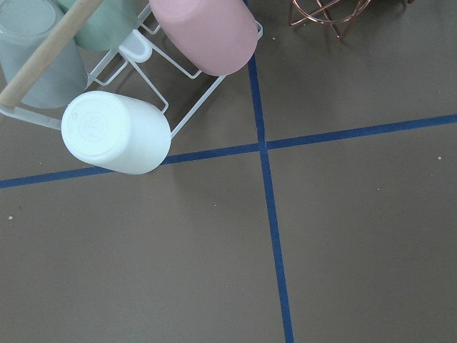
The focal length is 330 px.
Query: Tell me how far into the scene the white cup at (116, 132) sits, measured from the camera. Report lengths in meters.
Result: approximately 0.25 meters
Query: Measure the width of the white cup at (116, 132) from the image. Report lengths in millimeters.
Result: approximately 60 millimeters
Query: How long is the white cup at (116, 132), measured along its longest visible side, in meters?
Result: approximately 0.10 meters
